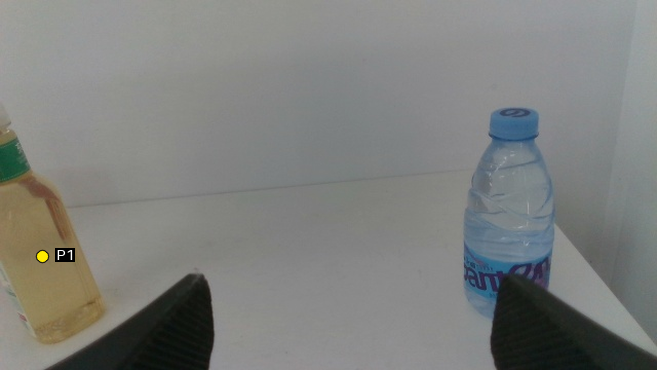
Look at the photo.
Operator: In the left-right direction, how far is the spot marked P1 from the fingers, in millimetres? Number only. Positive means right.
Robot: -242
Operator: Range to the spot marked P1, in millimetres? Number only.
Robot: 385
